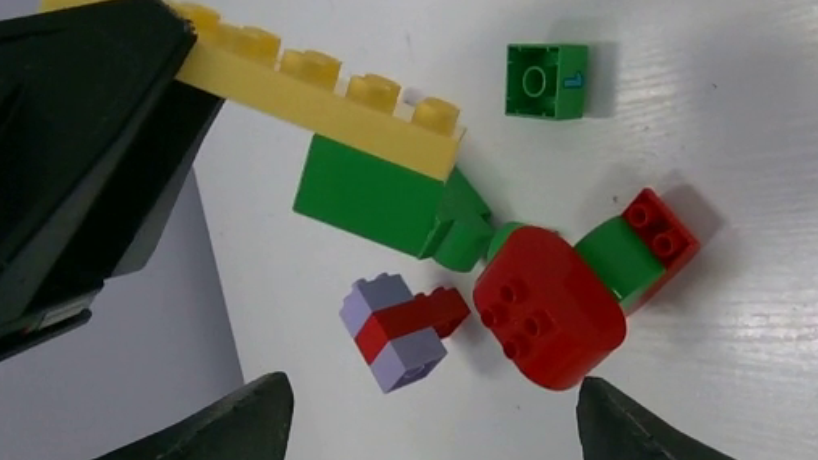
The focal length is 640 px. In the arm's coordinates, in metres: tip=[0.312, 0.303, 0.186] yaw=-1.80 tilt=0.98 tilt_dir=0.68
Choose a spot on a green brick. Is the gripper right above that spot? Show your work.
Green brick: at (412, 212)
Going straight down, the gripper lands at: (764, 270)
Error right in the image ≈ -0.013 m
Error up in the image ≈ 0.040 m
Image right, in the arm's axes = (cos(yaw), sin(yaw)) = (cos(-1.80), sin(-1.80)) = (-0.227, -0.974)
Image up, in the arm's axes = (-sin(yaw), cos(yaw)) = (0.974, -0.227)
Move = error right × image right + error up × image up = -0.013 × (-0.227, -0.974) + 0.040 × (0.974, -0.227) = (0.042, 0.004) m
Target = tip + move = (0.312, 0.303) + (0.042, 0.004) = (0.354, 0.307) m
Length of the move = √(0.042² + 0.004²) = 0.042 m
Lined up (within 0.02 m)? 0.042 ≥ 0.02, so no
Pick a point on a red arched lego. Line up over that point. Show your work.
Red arched lego: at (555, 320)
Going straight down, the gripper lands at: (764, 270)
Error right in the image ≈ -0.041 m
Error up in the image ≈ -0.015 m
Image right, in the arm's axes = (cos(yaw), sin(yaw)) = (cos(-1.80), sin(-1.80)) = (-0.227, -0.974)
Image up, in the arm's axes = (-sin(yaw), cos(yaw)) = (0.974, -0.227)
Move = error right × image right + error up × image up = -0.041 × (-0.227, -0.974) + (-0.015) × (0.974, -0.227) = (-0.005, 0.043) m
Target = tip + move = (0.312, 0.303) + (-0.005, 0.043) = (0.307, 0.346) m
Length of the move = √((-0.005)² + 0.043²) = 0.043 m
Already lined up (within 0.02 m)? 0.043 ≥ 0.02, so no
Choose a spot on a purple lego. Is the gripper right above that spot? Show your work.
Purple lego: at (407, 357)
Going straight down, the gripper lands at: (764, 270)
Error right in the image ≈ -0.155 m
Error up in the image ≈ -0.071 m
Image right, in the arm's axes = (cos(yaw), sin(yaw)) = (cos(-1.80), sin(-1.80)) = (-0.227, -0.974)
Image up, in the arm's axes = (-sin(yaw), cos(yaw)) = (0.974, -0.227)
Move = error right × image right + error up × image up = -0.155 × (-0.227, -0.974) + (-0.071) × (0.974, -0.227) = (-0.034, 0.167) m
Target = tip + move = (0.312, 0.303) + (-0.034, 0.167) = (0.278, 0.470) m
Length of the move = √((-0.034)² + 0.167²) = 0.170 m
Lined up (within 0.02 m)? 0.170 ≥ 0.02, so no
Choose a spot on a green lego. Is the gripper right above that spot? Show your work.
Green lego: at (544, 73)
Going straight down, the gripper lands at: (764, 270)
Error right in the image ≈ -0.096 m
Error up in the image ≈ 0.074 m
Image right, in the arm's axes = (cos(yaw), sin(yaw)) = (cos(-1.80), sin(-1.80)) = (-0.227, -0.974)
Image up, in the arm's axes = (-sin(yaw), cos(yaw)) = (0.974, -0.227)
Move = error right × image right + error up × image up = -0.096 × (-0.227, -0.974) + 0.074 × (0.974, -0.227) = (0.094, 0.077) m
Target = tip + move = (0.312, 0.303) + (0.094, 0.077) = (0.406, 0.380) m
Length of the move = √(0.094² + 0.077²) = 0.122 m
Lined up (within 0.02 m)? 0.122 ≥ 0.02, so no
